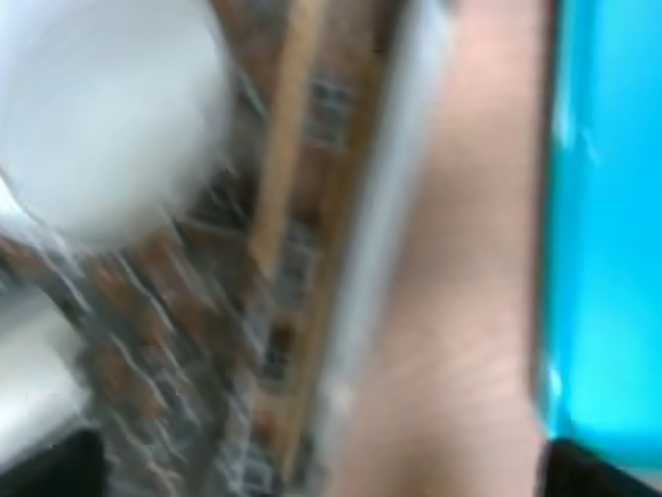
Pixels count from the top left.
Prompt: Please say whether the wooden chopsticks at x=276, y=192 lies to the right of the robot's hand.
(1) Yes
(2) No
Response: (2)

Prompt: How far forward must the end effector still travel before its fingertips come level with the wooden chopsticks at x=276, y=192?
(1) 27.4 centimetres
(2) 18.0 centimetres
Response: (2)

